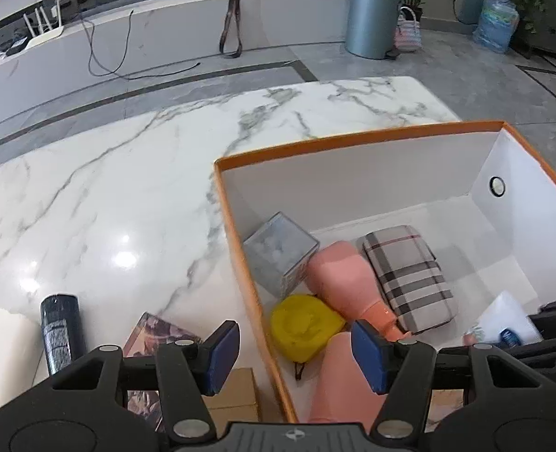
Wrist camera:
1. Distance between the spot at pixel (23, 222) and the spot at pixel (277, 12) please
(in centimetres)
151.0
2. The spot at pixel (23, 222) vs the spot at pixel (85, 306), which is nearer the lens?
spot at pixel (85, 306)
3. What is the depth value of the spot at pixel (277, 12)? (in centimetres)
143.0
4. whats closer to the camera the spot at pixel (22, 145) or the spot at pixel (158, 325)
spot at pixel (158, 325)
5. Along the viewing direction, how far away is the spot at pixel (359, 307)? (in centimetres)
25.3
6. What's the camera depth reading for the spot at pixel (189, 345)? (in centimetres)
10.7
